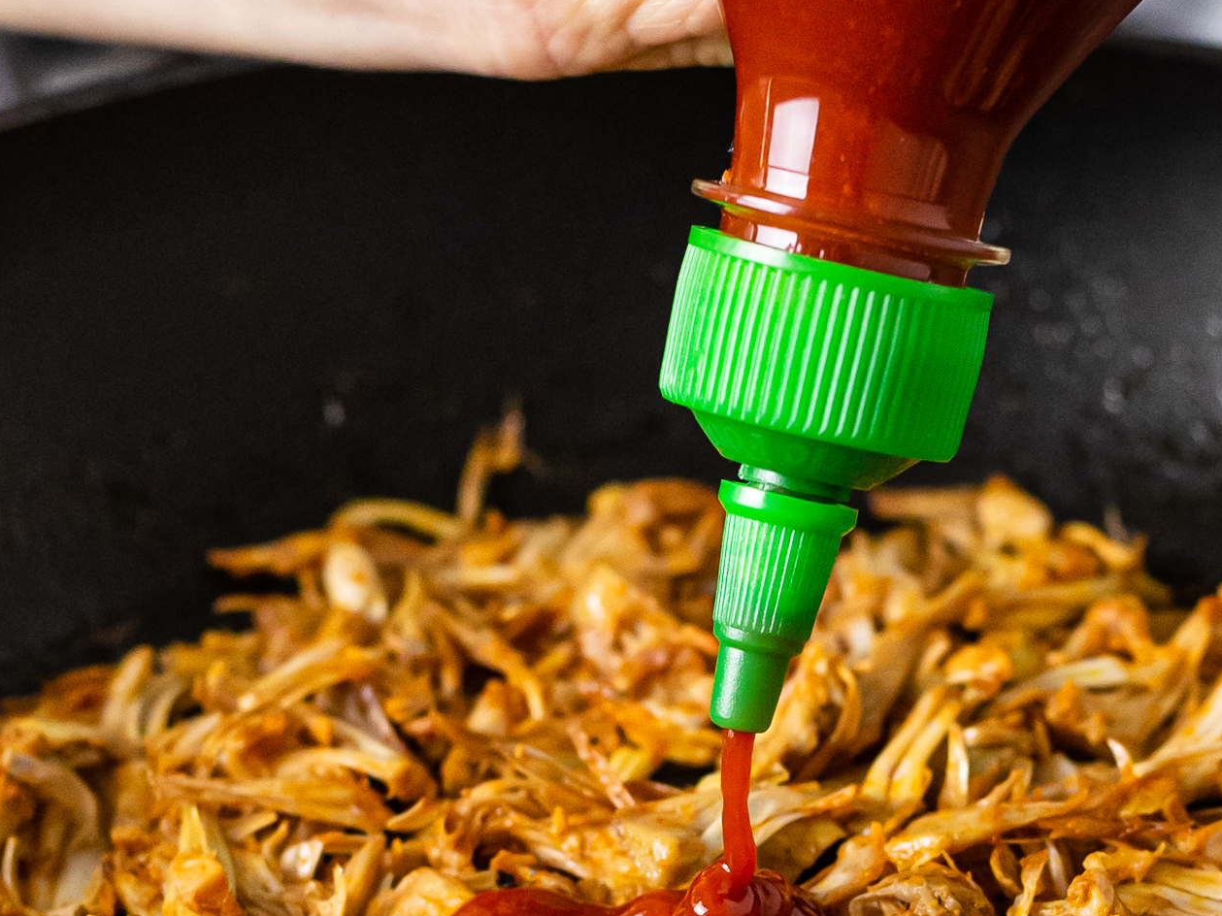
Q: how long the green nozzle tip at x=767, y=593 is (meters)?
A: ~0.030 m.
